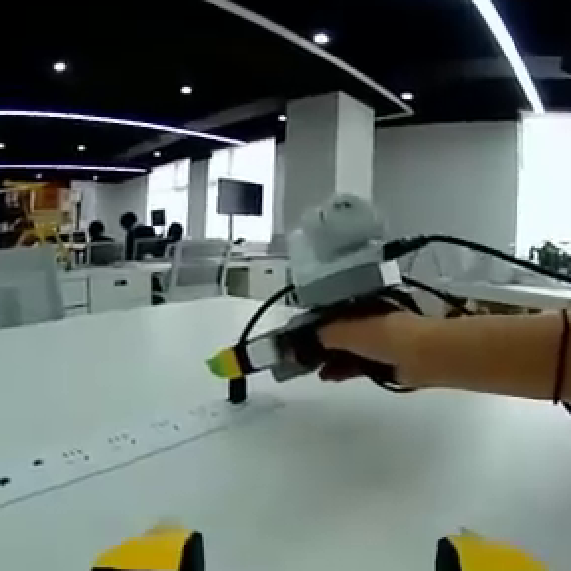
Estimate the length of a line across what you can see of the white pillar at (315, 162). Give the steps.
Real size: about 93.3 cm
Endpoints: (283, 161), (371, 164)
Size in pixels = sqrt((371 - 283)^2 + (164 - 161)^2) = 88 px
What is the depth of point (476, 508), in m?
0.24
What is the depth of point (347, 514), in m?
0.23
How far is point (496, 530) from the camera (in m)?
0.21
